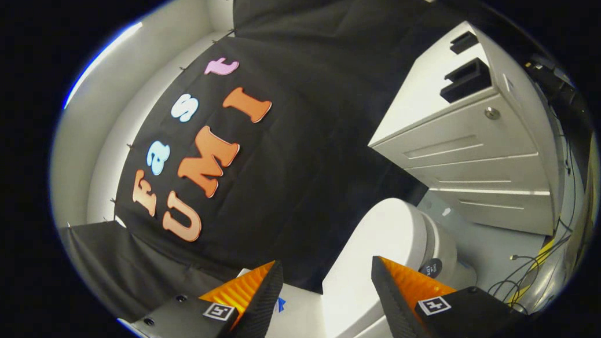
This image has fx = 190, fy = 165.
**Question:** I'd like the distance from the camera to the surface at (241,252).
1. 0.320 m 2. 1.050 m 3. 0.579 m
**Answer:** 2.

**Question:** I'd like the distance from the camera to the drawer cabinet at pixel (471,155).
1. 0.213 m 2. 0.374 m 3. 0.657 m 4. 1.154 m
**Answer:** 1.

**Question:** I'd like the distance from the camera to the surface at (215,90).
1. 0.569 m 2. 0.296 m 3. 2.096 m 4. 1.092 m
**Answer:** 4.

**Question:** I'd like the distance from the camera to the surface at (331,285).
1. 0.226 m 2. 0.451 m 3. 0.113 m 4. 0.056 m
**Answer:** 2.

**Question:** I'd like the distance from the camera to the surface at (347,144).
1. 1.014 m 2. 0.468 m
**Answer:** 1.

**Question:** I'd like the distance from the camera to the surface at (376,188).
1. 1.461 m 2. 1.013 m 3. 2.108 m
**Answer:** 2.

